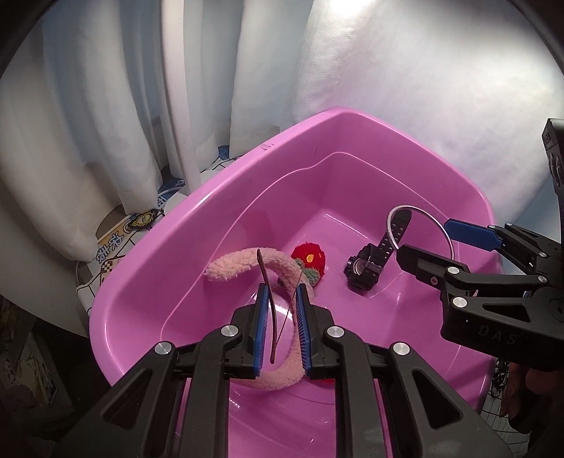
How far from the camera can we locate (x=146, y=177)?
29.4cm

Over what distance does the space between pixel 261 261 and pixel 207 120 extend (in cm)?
30.9

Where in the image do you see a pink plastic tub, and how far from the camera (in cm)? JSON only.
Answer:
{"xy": [148, 267], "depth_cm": 10.7}

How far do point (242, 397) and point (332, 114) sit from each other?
1.164 ft

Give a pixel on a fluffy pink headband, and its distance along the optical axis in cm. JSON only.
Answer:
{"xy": [243, 260], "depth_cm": 18.3}

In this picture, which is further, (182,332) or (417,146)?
(417,146)

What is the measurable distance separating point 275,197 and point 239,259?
73 millimetres

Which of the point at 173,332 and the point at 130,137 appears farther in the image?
the point at 130,137

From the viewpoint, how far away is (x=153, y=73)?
24.1 centimetres

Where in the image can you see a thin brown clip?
(274, 319)

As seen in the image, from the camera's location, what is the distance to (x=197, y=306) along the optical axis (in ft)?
0.583

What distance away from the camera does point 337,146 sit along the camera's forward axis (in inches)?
10.77

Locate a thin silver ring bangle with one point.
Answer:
(422, 211)

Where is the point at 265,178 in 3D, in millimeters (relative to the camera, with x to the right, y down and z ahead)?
(-14, -49, 179)

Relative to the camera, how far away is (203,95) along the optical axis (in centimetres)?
30.2

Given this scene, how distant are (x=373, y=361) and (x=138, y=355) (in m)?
0.128

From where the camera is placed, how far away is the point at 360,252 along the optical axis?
0.307 meters

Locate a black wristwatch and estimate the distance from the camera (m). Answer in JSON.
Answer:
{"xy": [363, 271], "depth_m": 0.268}

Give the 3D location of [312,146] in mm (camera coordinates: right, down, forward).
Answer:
(33, -98, 221)

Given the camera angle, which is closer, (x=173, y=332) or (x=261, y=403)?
(x=173, y=332)

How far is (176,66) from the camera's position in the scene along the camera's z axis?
163 mm

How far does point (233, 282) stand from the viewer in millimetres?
226
